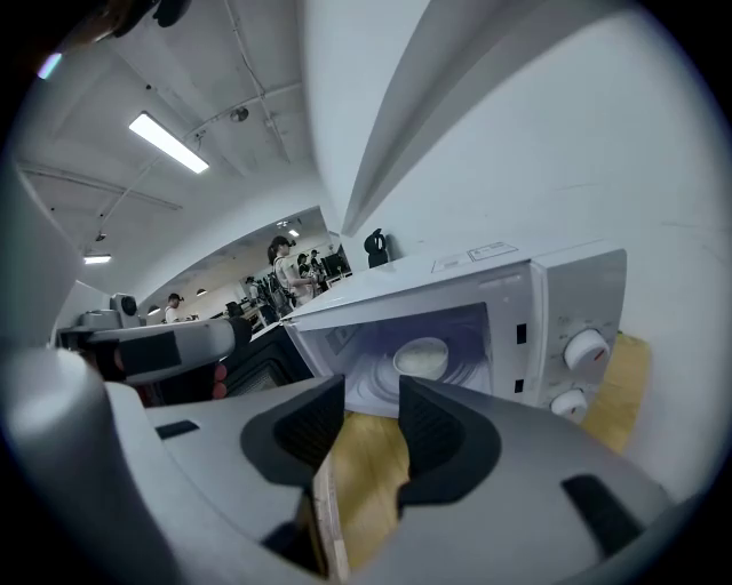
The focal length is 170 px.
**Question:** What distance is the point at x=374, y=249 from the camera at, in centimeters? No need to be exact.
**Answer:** 136 cm from the camera.

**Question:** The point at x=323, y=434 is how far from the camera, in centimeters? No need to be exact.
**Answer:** I'd say 7 cm.

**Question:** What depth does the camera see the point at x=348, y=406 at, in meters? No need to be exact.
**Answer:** Looks like 0.33 m.

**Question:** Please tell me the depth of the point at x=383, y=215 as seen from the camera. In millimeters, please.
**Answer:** Approximately 1277 mm.

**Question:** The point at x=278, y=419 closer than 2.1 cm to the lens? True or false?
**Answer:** False

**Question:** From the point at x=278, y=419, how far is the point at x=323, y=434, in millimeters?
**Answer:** Roughly 40 mm in a straight line.

